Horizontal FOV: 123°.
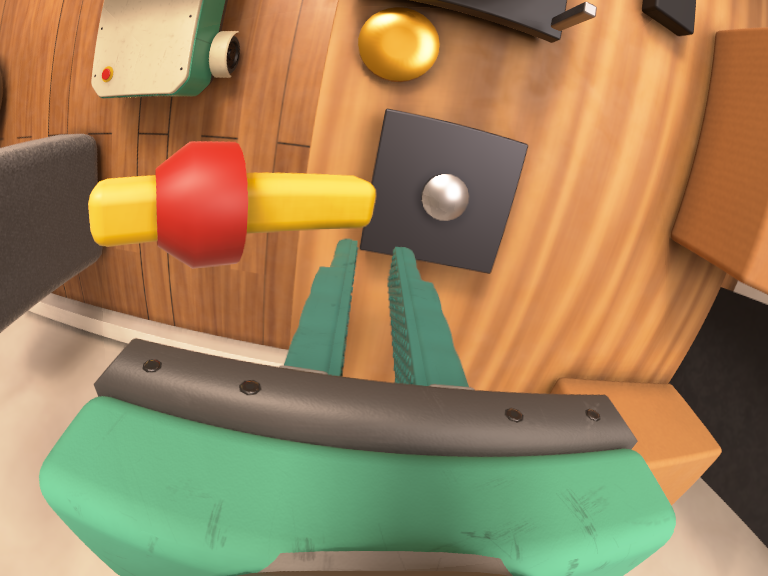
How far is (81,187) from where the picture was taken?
882 mm

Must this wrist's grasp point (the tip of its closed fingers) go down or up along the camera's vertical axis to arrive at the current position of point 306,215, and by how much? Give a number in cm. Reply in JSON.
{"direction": "up", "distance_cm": 2.1}

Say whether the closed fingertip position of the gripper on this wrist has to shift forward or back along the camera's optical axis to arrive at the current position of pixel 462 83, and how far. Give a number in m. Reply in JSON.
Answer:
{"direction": "forward", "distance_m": 0.065}

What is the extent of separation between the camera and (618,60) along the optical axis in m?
0.251

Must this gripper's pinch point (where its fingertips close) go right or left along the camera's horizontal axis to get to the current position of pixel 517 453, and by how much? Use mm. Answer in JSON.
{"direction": "right", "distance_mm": 34}

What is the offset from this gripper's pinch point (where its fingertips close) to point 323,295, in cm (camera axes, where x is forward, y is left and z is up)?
(-7.3, 1.7, -1.8)

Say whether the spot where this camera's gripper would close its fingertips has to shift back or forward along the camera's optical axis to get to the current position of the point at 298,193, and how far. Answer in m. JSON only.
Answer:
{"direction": "back", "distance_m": 0.041}

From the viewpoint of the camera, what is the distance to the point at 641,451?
0.301 meters

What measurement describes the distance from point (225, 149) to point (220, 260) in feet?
0.162

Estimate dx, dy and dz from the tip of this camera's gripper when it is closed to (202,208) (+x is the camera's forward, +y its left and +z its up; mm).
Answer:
(-80, 66, 17)

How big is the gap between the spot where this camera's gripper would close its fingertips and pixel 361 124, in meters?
0.152

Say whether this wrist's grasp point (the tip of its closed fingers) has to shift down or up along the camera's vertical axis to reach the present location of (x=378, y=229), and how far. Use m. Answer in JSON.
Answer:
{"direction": "up", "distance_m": 0.034}

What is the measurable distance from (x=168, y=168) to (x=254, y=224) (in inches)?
1.93

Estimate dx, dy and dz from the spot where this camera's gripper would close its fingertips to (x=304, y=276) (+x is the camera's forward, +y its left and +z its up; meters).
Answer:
(0.147, 0.074, -0.003)

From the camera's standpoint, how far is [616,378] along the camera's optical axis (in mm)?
427

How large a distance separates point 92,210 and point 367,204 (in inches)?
5.46

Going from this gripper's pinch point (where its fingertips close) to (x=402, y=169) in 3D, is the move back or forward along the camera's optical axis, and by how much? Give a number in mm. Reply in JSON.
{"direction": "forward", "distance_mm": 65}

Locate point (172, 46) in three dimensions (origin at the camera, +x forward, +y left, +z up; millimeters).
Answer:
(652, 535, 611)

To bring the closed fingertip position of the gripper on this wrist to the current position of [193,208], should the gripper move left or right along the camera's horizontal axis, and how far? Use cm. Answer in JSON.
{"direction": "left", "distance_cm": 6.9}

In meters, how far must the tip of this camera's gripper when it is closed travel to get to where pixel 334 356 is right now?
0.111
